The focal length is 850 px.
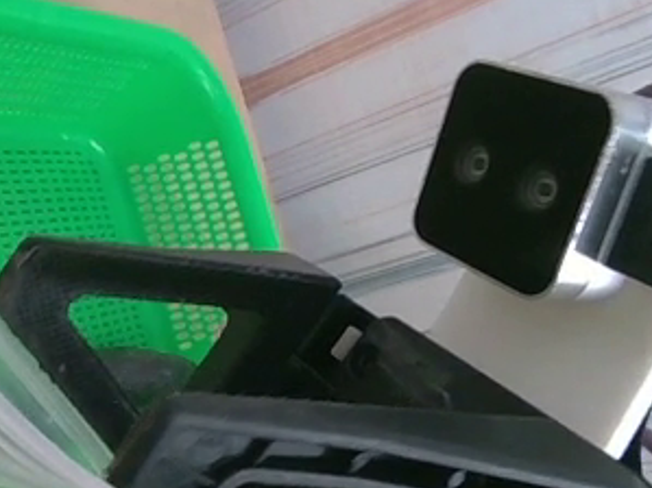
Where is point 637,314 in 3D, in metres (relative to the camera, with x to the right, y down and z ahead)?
(0.060, 0.014, 0.178)

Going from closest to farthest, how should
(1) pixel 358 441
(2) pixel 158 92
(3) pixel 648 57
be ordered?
(1) pixel 358 441 < (2) pixel 158 92 < (3) pixel 648 57

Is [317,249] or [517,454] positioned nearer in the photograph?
[517,454]

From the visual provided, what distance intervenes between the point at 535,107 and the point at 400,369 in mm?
57

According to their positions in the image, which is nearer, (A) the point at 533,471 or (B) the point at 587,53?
(A) the point at 533,471

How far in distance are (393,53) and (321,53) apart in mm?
74

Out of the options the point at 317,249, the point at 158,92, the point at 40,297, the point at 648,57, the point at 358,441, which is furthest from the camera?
the point at 317,249

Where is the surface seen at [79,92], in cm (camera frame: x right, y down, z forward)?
(-15.7, -9.7, 52.9)

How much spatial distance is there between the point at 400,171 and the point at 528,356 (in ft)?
2.164

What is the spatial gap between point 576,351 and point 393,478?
0.073m

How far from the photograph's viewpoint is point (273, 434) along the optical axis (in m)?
0.110

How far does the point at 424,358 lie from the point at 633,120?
2.31 inches

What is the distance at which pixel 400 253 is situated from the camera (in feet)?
2.776

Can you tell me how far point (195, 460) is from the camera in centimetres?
10.9

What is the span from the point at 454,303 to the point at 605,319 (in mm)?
33

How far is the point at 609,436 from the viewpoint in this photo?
0.177 m

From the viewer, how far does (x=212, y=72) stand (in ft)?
1.889

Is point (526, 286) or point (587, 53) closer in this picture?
point (526, 286)

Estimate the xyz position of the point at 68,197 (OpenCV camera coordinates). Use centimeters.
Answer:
(-17.2, -3.2, 55.1)

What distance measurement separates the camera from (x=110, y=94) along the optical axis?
0.552 meters

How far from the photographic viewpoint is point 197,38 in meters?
0.776

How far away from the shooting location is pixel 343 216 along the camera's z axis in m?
0.867

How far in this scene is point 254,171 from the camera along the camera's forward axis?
58.7 cm
